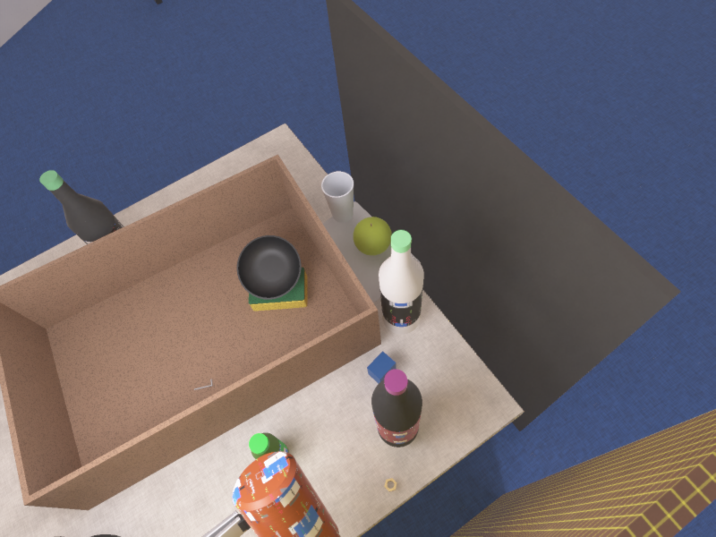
Tell me whether the cup at x=338, y=188 is closer to the camera than the bottle at x=396, y=409. No.
Can you tell how far the block at x=380, y=367 is from the camera? Round it. Around 36 in.
What's the front-to-back distance from pixel x=182, y=259 to pixel x=694, y=144, relative to the camera? Round it. Around 36 in.
How far off is the bowl at x=268, y=267 from whoever took this picture? Round it. Around 40 in.
How far does pixel x=318, y=191 lie from the point of view of this shot? Round it. Around 46 in.
Does the gap between the lens and pixel x=343, y=303 exceed 20 in? Yes.
Which is at less depth: pixel x=260, y=288 or pixel x=27, y=174? Pixel x=260, y=288.
